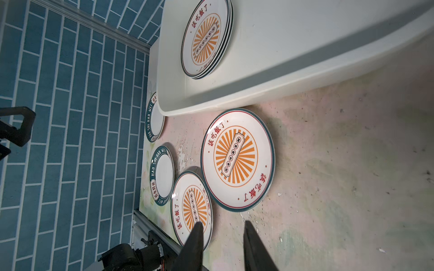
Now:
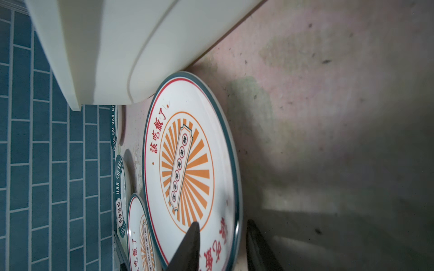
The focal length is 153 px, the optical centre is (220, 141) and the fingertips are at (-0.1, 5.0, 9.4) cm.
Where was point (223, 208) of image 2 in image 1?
[263, 169]
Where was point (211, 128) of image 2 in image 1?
[258, 136]
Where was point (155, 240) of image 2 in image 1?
[211, 193]
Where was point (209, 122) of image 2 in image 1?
[258, 133]
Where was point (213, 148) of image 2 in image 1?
[258, 144]
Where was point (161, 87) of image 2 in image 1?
[225, 112]
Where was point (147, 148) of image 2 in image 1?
[205, 142]
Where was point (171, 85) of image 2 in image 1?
[233, 112]
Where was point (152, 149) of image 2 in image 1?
[209, 143]
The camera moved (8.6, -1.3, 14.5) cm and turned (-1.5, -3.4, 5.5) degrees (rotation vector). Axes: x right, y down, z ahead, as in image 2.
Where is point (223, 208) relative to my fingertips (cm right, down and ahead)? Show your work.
In image 1: (263, 169)
Lens distortion: small
Corrected for the turn = (263, 169) rotated by (1.5, 3.4, -5.5) degrees = (275, 161)
Shift in x = 275 - 223 = 52 px
Pixels from centre = 275 - 220 = 55 px
Depth = (focal length * move right - pixels from centre * move ahead) / shift = (153 * 8.6 - 55 * 14.5) / 52 = (1315.8 - 797.5) / 52 = 518.3 / 52 = 10.0 cm
Right of the camera ~ 0.2 cm
Down from the camera ~ 4.1 cm
Offset = (right, down, depth) - fingertips = (0.2, 4.1, 10.0) - (-0.1, 5.0, 9.4) = (0.3, -0.9, 0.6) cm
Between the fingers? maybe
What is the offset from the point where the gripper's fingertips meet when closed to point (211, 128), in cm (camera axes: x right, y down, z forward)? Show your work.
In image 1: (258, 136)
Lens distortion: small
Corrected for the turn = (258, 136) rotated by (1.5, 3.4, -5.5) degrees = (267, 128)
Shift in x = 267 - 211 = 56 px
Pixels from centre = 267 - 220 = 47 px
Depth = (focal length * move right - pixels from centre * move ahead) / shift = (153 * 8.6 - 47 * 14.5) / 56 = (1315.8 - 681.5) / 56 = 634.3 / 56 = 11.3 cm
Right of the camera = (x - centre x) * depth / focal length = (211 - 220) * 11.3 / 153 = -0.7 cm
Down from the camera = (y - centre y) * depth / focal length = (128 - 141) * 11.3 / 153 = -1.0 cm
Offset = (right, down, depth) - fingertips = (-0.7, -1.0, 11.3) - (-0.1, 5.0, 9.4) = (-0.6, -6.0, 1.9) cm
Between the fingers? no
